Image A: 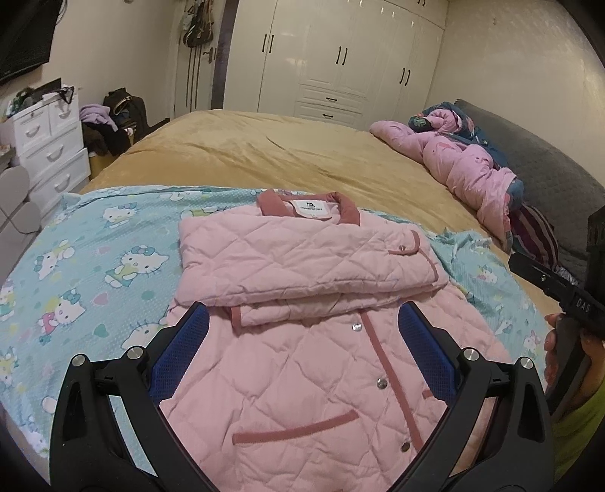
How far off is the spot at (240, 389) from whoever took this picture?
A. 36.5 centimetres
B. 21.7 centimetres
B
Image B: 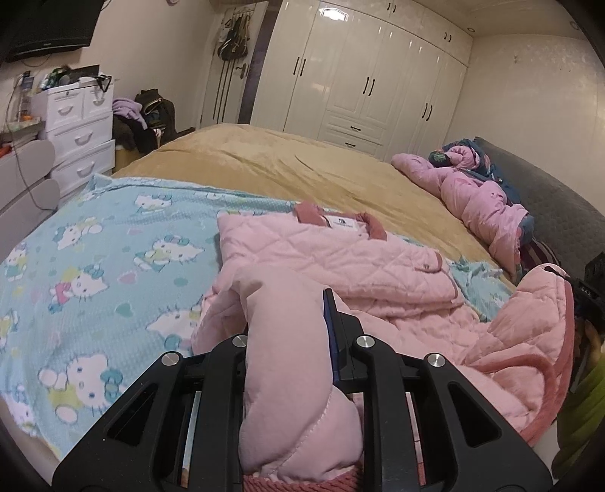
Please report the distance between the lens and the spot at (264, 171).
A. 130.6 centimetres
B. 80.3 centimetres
B
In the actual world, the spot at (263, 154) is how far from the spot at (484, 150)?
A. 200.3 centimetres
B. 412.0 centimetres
A
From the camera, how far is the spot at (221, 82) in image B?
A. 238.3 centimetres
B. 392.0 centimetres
A
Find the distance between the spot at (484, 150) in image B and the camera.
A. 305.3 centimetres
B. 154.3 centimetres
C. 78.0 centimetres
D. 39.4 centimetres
B
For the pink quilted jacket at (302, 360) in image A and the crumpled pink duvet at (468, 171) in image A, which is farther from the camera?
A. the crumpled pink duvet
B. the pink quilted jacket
A
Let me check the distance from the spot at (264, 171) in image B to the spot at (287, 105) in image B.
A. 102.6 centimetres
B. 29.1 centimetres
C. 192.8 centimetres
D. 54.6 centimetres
C
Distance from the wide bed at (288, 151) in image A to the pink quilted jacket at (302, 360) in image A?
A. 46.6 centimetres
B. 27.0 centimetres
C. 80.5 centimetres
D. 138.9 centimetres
C
